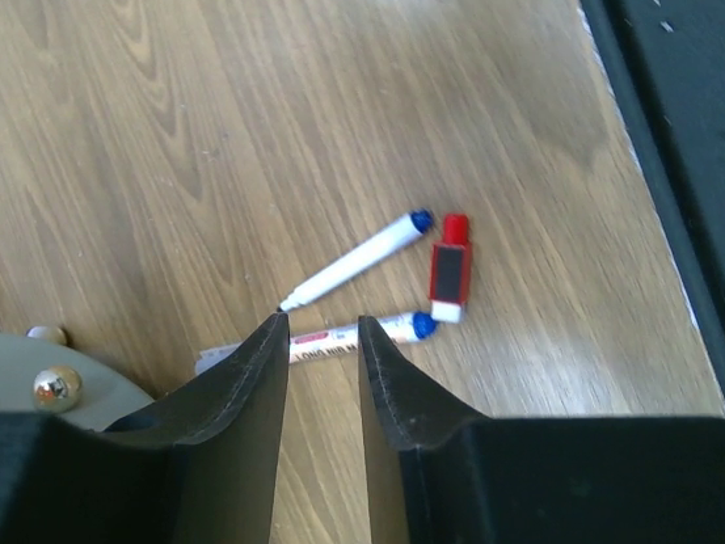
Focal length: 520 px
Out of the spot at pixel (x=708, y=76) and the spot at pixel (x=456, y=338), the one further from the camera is the spot at pixel (x=456, y=338).
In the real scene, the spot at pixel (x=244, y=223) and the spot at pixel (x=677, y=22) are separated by 185 mm, point to point.
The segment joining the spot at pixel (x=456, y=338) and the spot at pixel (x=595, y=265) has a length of 60 mm.
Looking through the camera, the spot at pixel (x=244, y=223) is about 246 mm away.
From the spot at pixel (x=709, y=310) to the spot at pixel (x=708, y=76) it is 74 mm.
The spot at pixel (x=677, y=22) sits 159 mm from the camera.
